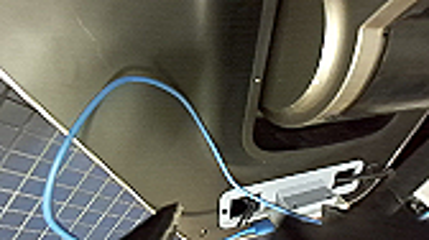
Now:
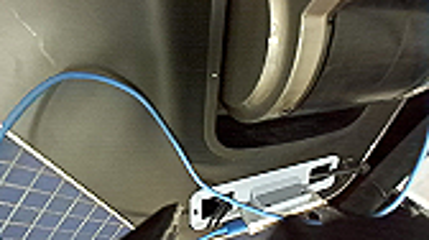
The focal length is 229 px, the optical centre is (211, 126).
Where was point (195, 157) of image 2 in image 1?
[230, 157]
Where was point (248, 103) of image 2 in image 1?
[294, 108]
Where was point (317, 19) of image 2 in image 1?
[374, 32]
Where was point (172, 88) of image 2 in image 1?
[213, 91]
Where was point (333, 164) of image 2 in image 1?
[357, 169]
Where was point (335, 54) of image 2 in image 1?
[386, 66]
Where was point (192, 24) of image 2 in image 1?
[238, 31]
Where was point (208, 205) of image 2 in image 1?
[237, 205]
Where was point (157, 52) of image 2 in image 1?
[202, 57]
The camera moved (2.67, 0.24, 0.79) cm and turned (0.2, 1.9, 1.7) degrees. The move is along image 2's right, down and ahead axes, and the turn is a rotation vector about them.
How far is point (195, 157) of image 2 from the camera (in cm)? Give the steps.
Same point in image 1: (230, 157)
Lens distortion: small
Corrected for the turn = (230, 157) rotated by (-0.2, -1.9, -1.7) degrees = (223, 157)
Disparity in x = 223 - 195 = 28 px
Pixels from centre = 223 - 211 = 12 px
Depth = (focal length × move right - pixels from centre × move ahead) / disparity = (229 × 2.67 - 12 × 0.79) / 28 = (611.43 - 9.48) / 28 = 601.95 / 28 = 21.5 cm
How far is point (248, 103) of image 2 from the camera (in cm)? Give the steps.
Same point in image 1: (294, 108)
Lens distortion: small
Corrected for the turn = (294, 108) rotated by (-0.2, -1.9, -1.7) degrees = (285, 107)
Disparity in x = 285 - 248 = 37 px
Pixels from centre = 285 - 211 = 74 px
Depth = (focal length × move right - pixels from centre × move ahead) / disparity = (229 × 2.67 - 74 × 0.79) / 37 = (611.43 - 58.46) / 37 = 552.97 / 37 = 14.9 cm
